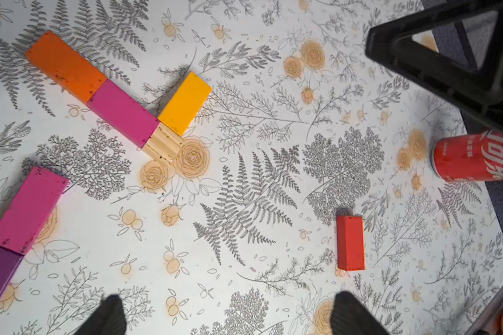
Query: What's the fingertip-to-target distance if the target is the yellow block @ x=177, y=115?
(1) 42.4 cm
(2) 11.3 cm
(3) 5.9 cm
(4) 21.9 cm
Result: 4
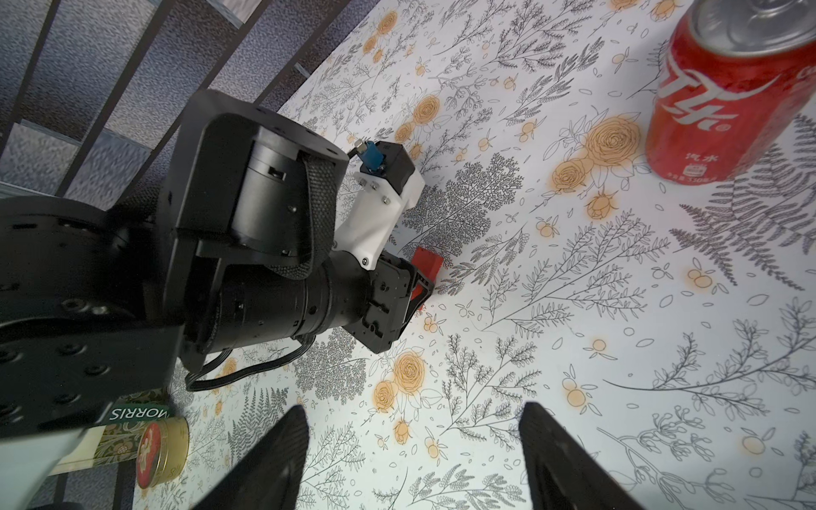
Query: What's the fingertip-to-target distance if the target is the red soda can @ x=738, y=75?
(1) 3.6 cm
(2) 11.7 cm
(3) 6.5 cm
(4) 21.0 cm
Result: 4
